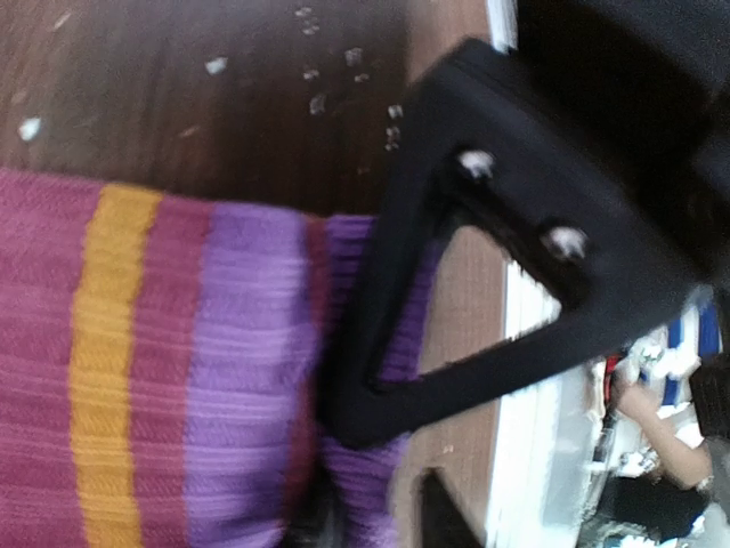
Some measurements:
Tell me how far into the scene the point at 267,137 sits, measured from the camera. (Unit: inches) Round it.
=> Its depth is about 3 inches.
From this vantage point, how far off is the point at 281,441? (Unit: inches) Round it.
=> 3 inches or so.
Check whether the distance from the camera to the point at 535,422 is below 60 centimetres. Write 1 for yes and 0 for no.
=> 1
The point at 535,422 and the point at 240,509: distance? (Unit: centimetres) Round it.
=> About 23 centimetres apart.
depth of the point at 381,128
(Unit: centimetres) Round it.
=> 12 centimetres.
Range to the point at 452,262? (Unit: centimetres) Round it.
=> That's 15 centimetres.
